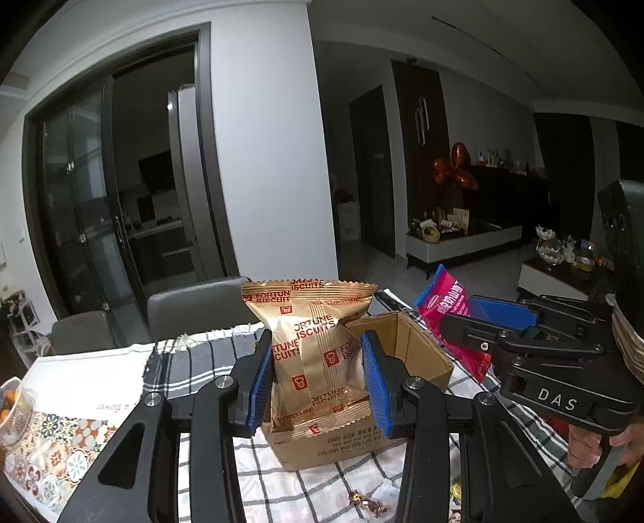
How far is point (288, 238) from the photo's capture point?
4.560 ft

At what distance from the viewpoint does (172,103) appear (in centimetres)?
109.0

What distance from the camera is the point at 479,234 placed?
229.5cm

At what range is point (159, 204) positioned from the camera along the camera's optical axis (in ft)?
9.79

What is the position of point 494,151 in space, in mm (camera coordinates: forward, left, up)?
(2363, -2321, 1609)

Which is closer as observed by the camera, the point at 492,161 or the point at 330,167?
the point at 492,161

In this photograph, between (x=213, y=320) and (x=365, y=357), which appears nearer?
(x=365, y=357)

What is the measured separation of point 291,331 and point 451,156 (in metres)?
2.96

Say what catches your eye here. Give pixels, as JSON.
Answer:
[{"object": "open cardboard box", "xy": [407, 354]}]

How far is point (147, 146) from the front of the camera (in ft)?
8.07

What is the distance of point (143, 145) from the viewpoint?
2.43 meters

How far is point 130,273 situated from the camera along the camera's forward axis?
123.8 centimetres

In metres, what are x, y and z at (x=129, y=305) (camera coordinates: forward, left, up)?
(1.316, 1.291, -0.215)

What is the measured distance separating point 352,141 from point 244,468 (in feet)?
12.09

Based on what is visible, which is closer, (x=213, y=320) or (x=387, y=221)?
(x=213, y=320)

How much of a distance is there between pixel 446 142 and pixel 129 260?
3079mm

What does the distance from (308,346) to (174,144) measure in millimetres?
1650

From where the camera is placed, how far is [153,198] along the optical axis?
115.11 inches
